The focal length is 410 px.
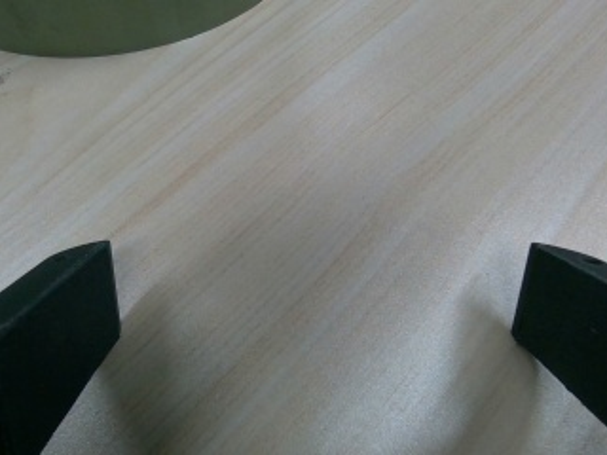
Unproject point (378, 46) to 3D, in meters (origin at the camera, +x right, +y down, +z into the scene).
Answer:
(0.025, -0.062, 0.142)

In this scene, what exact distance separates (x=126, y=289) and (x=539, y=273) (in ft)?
0.30

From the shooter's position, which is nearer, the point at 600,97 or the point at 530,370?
the point at 530,370

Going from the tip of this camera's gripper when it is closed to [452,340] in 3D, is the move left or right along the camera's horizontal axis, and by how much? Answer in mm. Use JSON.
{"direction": "right", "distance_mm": 32}

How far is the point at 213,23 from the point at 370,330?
11.4 cm

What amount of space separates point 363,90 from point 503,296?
74 mm

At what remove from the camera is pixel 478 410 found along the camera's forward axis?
9.2cm

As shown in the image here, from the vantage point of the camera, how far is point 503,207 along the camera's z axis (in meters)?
0.12

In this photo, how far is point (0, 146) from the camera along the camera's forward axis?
11.6 cm

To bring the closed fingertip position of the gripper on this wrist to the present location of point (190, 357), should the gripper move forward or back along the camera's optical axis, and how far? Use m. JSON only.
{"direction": "back", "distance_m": 0.020}

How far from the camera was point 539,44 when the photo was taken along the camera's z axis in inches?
5.76

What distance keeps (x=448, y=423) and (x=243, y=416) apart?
4.4 cm

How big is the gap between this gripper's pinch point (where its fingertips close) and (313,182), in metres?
0.02

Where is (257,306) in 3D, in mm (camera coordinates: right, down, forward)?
(-11, 19, 100)

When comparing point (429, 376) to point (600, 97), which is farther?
point (600, 97)

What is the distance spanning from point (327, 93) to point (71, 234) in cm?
8.6

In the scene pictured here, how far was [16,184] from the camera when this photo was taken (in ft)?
0.36

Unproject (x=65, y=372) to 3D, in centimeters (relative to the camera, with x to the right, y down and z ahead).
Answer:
(-3.9, 2.4, 6.5)

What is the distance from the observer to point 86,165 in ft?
0.38

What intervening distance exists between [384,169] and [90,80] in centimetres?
9.8

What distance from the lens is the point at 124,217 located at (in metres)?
0.11

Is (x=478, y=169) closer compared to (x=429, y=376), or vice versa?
(x=429, y=376)

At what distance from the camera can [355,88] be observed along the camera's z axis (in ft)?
0.44

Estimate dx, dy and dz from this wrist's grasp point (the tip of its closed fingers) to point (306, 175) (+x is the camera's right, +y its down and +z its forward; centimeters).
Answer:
(-0.2, -2.2, 0.3)

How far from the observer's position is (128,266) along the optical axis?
0.10m
